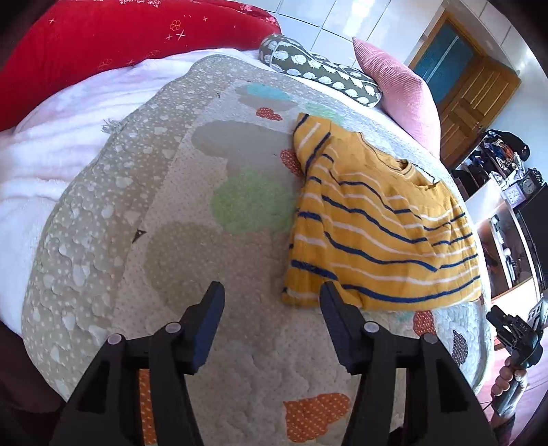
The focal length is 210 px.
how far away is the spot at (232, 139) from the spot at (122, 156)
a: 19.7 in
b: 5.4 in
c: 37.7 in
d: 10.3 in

b

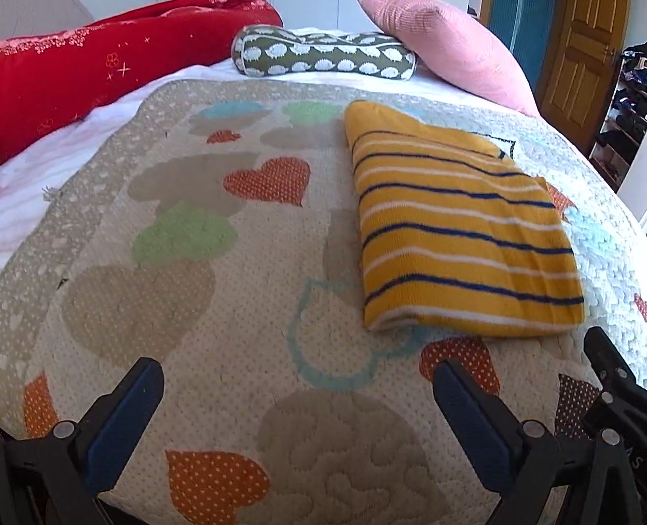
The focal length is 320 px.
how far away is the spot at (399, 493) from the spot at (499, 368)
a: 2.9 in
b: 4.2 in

b

